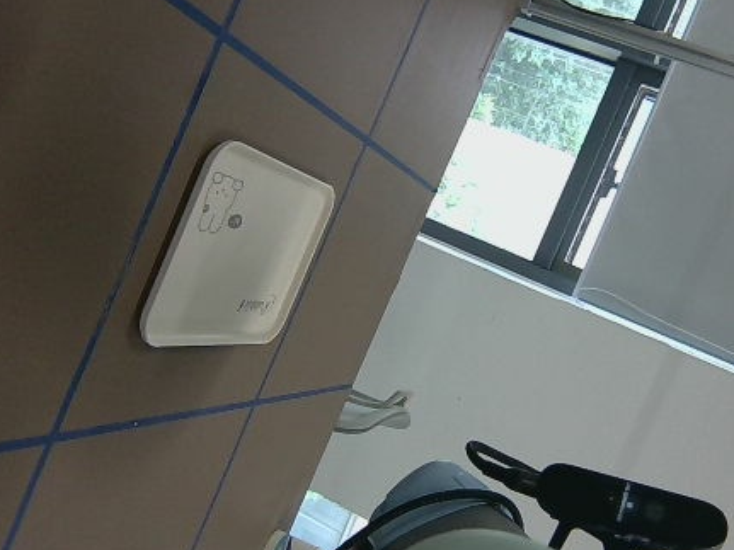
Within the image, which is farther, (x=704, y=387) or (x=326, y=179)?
(x=704, y=387)

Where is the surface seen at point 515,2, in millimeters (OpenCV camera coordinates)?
(266, -489, 1404)

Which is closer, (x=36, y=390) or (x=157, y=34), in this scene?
(x=157, y=34)

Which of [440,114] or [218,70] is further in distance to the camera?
[440,114]

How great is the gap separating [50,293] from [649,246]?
2129mm

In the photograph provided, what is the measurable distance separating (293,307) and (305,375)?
0.605 feet

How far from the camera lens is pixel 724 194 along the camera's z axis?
237.1 cm

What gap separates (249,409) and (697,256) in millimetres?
1762

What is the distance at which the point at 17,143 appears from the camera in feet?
1.873

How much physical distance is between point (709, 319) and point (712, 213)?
1.075 ft

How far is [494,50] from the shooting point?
4.649 ft

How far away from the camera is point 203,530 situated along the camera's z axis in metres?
1.139

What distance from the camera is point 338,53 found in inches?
36.09

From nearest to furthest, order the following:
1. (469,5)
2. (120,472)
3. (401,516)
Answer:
(401,516) → (120,472) → (469,5)

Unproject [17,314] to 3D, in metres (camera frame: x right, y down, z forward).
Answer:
(-0.273, 0.031, 0.640)

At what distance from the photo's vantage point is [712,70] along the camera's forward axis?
1.422 metres

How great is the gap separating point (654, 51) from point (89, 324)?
1.171 m

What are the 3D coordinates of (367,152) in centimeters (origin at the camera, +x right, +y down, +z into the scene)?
(0.0, -17.1, 110.1)

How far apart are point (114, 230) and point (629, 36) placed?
1.116 metres

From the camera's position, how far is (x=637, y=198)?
97.33 inches

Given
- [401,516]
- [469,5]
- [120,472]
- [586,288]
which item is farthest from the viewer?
[586,288]

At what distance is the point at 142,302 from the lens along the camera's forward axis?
0.781 metres

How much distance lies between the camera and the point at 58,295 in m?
0.673
